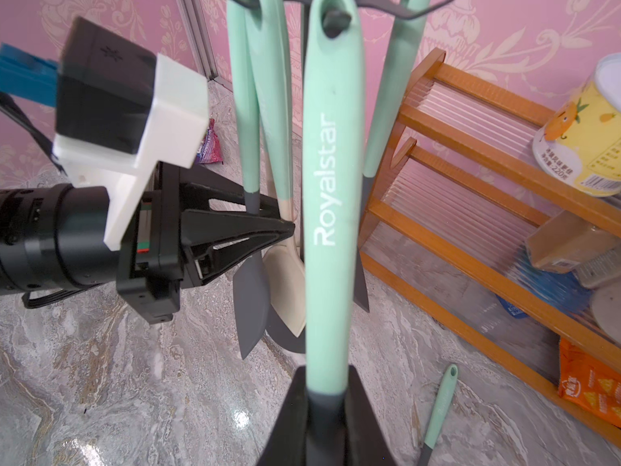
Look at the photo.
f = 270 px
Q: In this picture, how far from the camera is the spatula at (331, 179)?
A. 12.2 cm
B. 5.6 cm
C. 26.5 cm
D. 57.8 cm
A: B.
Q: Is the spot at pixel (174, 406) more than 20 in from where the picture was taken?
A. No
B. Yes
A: A.
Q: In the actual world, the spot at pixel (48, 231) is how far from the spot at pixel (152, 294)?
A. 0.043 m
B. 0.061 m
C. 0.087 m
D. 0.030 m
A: B.
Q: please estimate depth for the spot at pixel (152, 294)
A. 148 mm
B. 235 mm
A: A.
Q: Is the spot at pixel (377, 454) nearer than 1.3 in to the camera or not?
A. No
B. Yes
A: A.
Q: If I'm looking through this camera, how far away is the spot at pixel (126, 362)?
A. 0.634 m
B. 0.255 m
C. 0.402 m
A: C.
